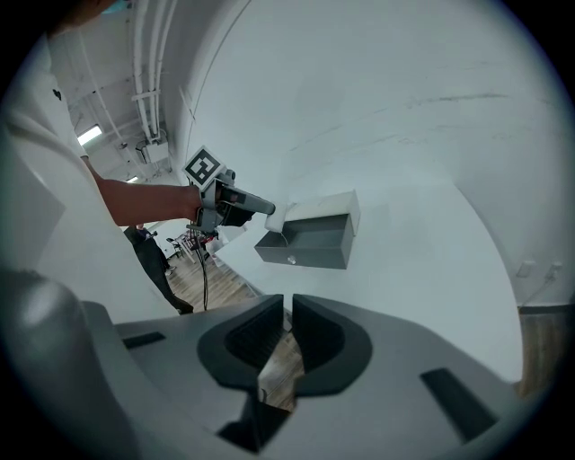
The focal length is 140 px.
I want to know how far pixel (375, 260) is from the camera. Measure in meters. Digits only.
0.216
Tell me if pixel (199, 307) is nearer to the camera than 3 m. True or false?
true
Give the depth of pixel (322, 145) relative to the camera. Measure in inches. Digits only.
21.6
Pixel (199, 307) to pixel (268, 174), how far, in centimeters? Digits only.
157.1
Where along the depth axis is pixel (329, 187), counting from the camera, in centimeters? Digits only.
64.6
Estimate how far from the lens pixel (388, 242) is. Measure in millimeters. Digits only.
239
